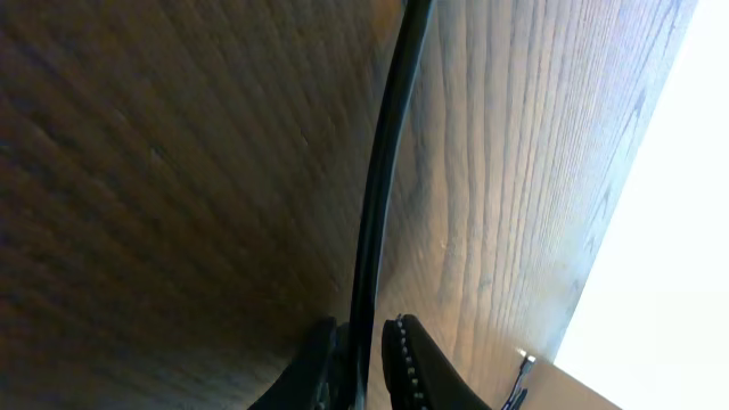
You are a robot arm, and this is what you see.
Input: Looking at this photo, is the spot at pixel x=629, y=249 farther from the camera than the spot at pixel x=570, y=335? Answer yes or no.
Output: No.
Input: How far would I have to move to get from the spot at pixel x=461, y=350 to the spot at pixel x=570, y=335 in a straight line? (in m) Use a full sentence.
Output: The spot at pixel x=570, y=335 lies at a distance from the spot at pixel x=461, y=350 of about 0.819 m.
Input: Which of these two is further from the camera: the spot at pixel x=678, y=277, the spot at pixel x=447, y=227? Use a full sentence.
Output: Of the two, the spot at pixel x=678, y=277 and the spot at pixel x=447, y=227, the farther is the spot at pixel x=678, y=277.
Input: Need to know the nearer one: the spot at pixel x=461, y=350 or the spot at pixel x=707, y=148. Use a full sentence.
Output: Between the spot at pixel x=707, y=148 and the spot at pixel x=461, y=350, the nearer to the camera turns out to be the spot at pixel x=461, y=350.
